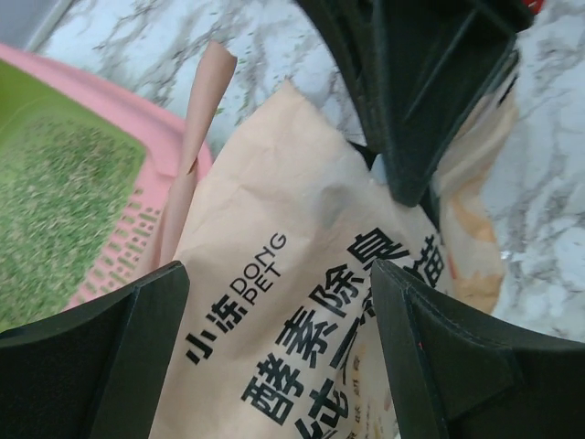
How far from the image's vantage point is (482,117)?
0.19 meters

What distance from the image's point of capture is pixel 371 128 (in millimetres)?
152

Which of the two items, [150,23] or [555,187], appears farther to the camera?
[150,23]

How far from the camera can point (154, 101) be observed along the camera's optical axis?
42.5 cm

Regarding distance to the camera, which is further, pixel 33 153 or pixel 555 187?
pixel 33 153

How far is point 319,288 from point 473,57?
116mm

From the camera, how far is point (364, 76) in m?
0.14

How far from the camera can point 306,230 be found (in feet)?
0.48

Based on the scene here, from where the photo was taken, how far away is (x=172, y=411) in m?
0.13

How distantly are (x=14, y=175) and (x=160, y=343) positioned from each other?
43.6 centimetres

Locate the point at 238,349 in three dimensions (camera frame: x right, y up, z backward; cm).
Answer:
(-2.3, -4.9, -14.1)

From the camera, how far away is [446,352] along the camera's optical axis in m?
0.08

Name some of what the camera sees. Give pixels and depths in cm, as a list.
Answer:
- marble table [548,183]: 32.2 cm

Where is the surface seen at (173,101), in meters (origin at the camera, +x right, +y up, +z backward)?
(-0.144, 0.144, -0.420)

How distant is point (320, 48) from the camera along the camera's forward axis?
40.2 centimetres

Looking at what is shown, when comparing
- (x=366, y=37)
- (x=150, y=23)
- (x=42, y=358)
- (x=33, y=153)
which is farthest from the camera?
(x=150, y=23)

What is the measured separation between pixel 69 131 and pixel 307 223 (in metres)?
0.41

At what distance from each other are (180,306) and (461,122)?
0.451 feet
